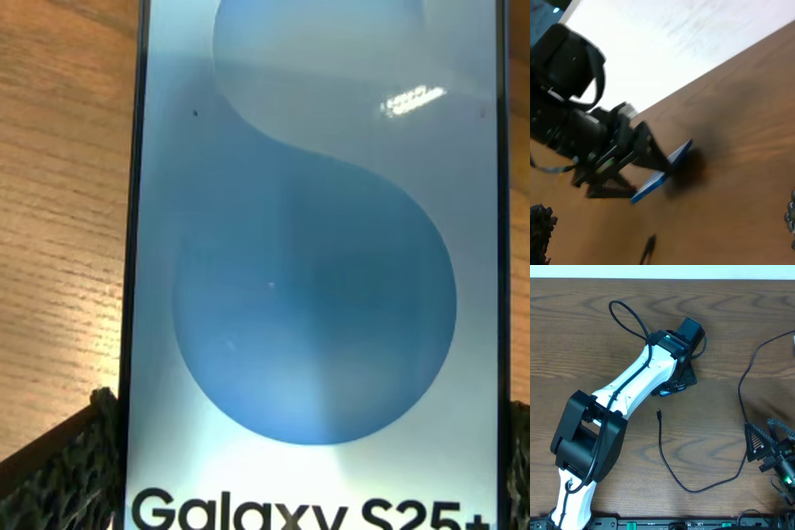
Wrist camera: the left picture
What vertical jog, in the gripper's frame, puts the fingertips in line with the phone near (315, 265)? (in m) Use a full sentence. To line the gripper up with the phone near (315, 265) in its own frame, it must move 0.033 m up.
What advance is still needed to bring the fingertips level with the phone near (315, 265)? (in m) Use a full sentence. The approach depth from the fingertips to the phone near (315, 265) is about 0.008 m.
